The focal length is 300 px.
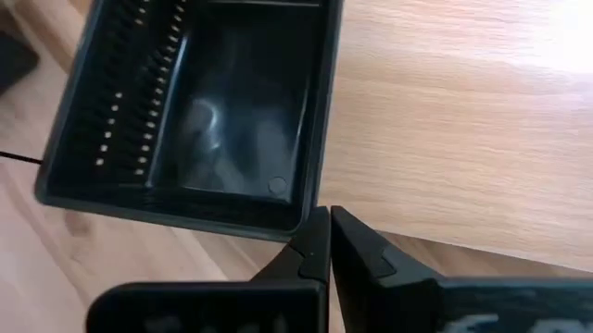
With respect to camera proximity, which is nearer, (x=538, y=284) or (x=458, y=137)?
(x=538, y=284)

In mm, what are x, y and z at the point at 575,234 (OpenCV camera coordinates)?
(149, 36, 163)

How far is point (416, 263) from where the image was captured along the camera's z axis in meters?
0.065

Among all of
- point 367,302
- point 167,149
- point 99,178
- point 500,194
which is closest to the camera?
point 367,302

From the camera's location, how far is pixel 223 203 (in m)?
0.175

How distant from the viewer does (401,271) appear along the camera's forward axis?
0.061 metres

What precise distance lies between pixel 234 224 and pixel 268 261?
0.359 ft

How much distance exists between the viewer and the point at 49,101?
0.268m

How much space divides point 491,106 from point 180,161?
19.5 centimetres

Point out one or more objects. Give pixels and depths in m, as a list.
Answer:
- black basket [214, 110]: 0.200 m

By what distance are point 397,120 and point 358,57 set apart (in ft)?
0.161

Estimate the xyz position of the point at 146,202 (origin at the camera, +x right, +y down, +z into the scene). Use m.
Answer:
(-0.075, 0.016, 0.144)

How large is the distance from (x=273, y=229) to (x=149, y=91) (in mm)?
128

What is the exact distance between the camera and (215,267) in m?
0.221

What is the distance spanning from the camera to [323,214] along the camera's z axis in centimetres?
9.6

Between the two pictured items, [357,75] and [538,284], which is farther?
[357,75]

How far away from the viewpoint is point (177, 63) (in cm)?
20.4

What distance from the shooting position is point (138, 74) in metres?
0.173
